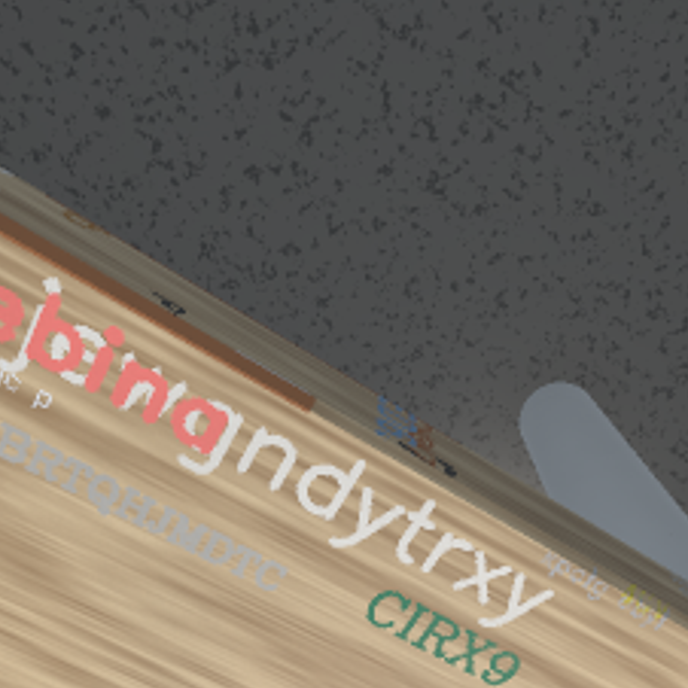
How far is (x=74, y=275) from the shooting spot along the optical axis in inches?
5.42

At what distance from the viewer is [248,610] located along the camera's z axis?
0.148 metres

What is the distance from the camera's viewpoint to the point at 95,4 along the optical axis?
2.694 ft

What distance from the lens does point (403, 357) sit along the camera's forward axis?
860 millimetres

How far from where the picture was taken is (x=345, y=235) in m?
0.840
